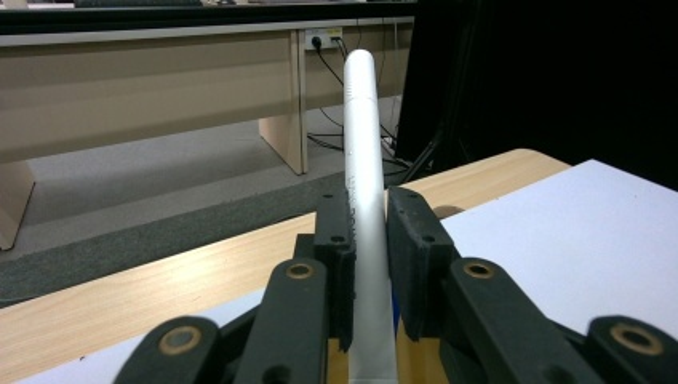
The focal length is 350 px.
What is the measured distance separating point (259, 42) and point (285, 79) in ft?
0.583

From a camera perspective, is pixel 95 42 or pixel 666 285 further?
pixel 95 42

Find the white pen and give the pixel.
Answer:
(360, 160)

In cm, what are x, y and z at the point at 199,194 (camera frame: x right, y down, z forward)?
(-63.9, 1.4, 160.2)

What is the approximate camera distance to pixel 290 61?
1408mm

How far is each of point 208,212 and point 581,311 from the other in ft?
4.714

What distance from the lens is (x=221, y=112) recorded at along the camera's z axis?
4.574 feet

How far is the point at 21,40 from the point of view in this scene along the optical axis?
1020 millimetres

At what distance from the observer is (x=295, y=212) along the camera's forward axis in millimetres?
1507

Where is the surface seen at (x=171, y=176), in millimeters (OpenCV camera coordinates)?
(-824, -73, 1723)

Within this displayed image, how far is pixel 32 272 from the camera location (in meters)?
1.178

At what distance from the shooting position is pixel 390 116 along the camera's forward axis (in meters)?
1.775

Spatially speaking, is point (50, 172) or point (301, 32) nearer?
point (301, 32)

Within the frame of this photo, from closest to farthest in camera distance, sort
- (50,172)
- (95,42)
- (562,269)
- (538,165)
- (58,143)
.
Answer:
(562,269) → (538,165) → (95,42) → (58,143) → (50,172)

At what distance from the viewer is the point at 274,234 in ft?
1.209

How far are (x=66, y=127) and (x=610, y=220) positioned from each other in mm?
1489

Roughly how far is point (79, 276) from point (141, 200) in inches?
17.73

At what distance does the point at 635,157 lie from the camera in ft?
3.015
